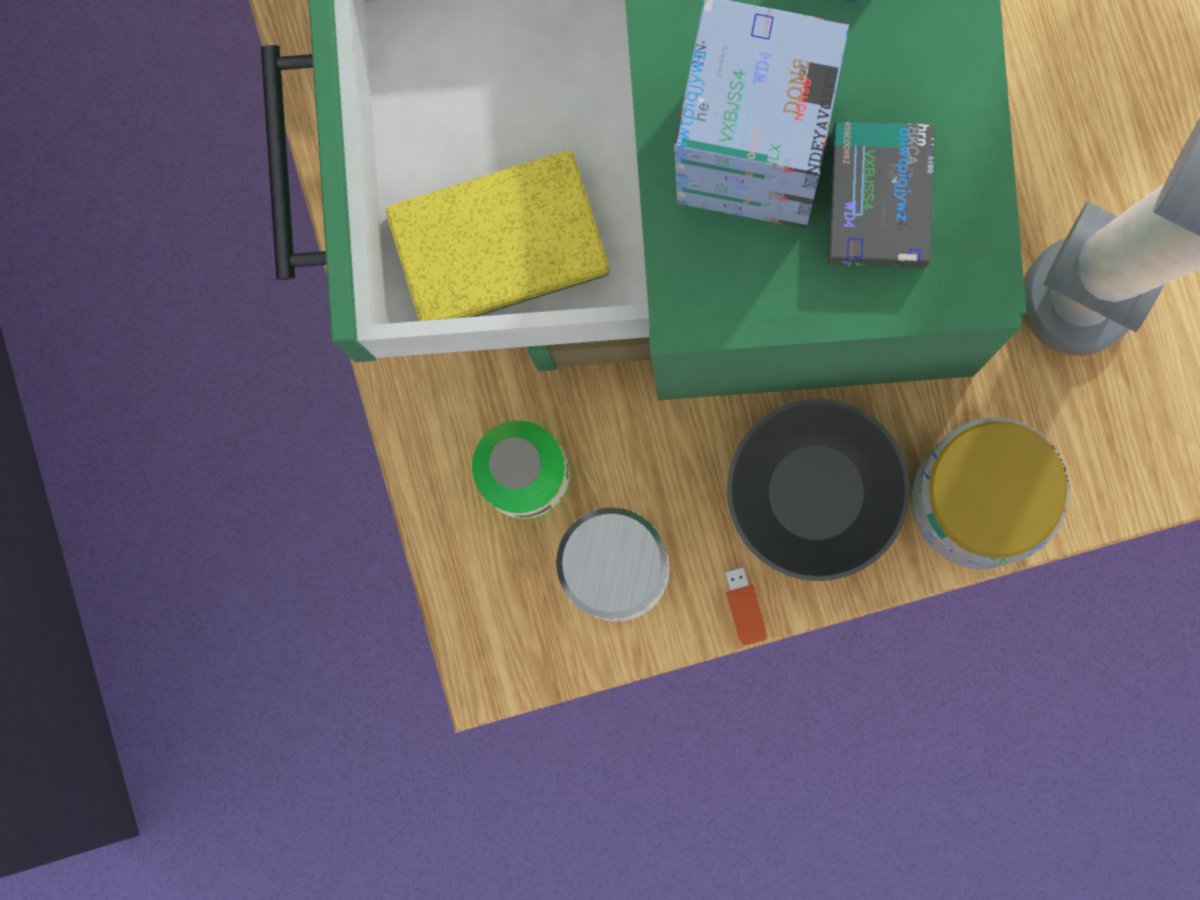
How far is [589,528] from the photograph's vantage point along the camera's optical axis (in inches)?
74.49

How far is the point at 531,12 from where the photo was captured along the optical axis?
187.6 cm

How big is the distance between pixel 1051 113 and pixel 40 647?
98.2 centimetres

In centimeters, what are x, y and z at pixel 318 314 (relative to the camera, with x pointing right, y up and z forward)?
(-24.4, 11.8, 277.5)

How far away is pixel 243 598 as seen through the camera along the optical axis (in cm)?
276.1

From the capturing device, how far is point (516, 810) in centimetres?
274.1

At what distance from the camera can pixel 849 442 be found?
6.571ft

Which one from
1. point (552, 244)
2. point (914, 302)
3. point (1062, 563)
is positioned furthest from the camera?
point (1062, 563)

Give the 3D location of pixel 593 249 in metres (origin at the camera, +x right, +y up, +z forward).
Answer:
(-0.004, 0.115, 1.840)

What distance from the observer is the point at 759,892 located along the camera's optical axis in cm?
273.0

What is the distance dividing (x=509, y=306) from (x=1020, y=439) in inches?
12.27

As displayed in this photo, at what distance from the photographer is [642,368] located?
2.020m

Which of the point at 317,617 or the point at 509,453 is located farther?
the point at 317,617

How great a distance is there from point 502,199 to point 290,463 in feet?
3.150

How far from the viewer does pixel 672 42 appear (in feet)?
5.683

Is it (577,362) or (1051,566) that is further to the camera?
(1051,566)
